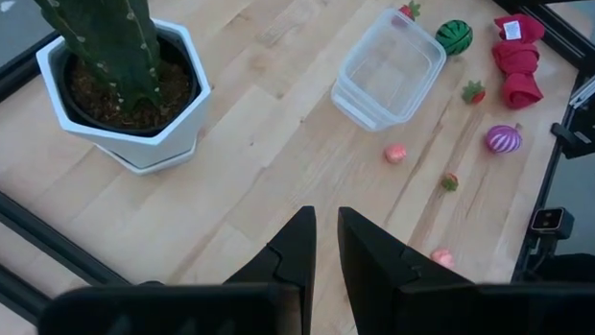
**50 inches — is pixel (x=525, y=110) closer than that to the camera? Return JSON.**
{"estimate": true}

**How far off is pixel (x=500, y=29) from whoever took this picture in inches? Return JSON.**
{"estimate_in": 25}

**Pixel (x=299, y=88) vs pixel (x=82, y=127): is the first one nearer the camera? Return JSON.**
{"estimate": false}

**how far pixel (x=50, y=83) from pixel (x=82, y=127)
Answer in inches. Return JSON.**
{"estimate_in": 2}

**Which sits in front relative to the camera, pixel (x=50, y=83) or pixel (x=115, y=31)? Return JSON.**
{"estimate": "pixel (x=115, y=31)"}

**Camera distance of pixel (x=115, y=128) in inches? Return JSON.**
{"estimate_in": 11}

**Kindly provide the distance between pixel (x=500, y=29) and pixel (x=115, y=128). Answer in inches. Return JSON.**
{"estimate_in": 28}

